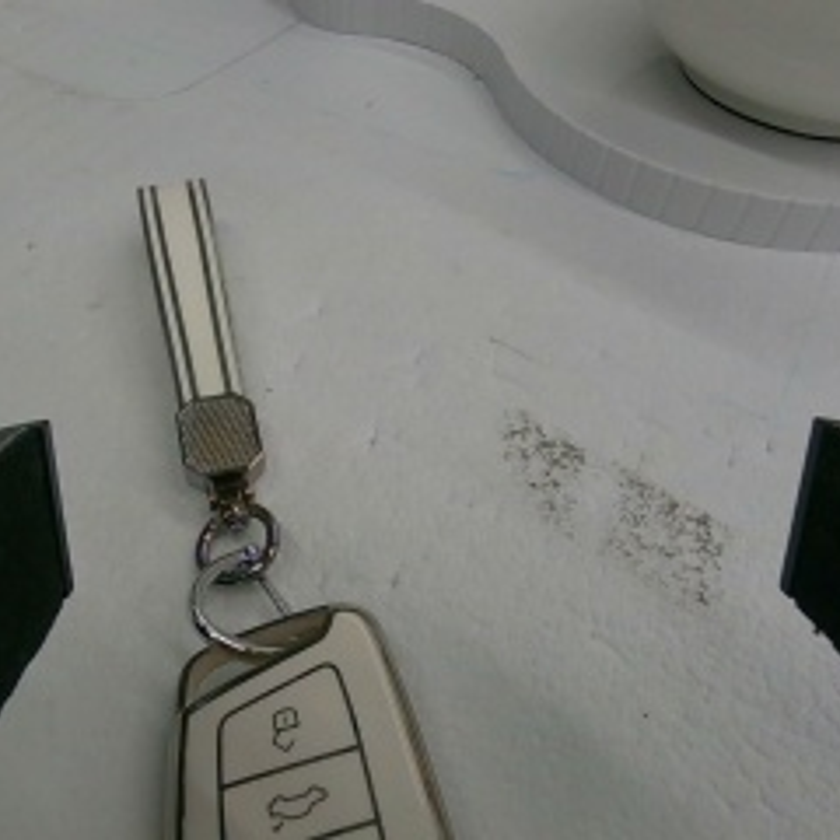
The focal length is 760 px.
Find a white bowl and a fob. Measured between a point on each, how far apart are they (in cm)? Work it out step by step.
White bowl: pixel (834, 68), depth ≈ 18.9 cm
Fob: pixel (299, 747), depth ≈ 10.9 cm
Offset in the image plane ≈ 18.7 cm
Depth offset = 18.9 − 10.9 = 8.0 cm
Total distance = √(offset in the image plane² + depth offset²) = √(18.7² + 8.0²) = 20.3 cm
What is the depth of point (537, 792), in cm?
12.0
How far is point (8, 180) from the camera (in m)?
0.222
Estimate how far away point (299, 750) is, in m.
0.109
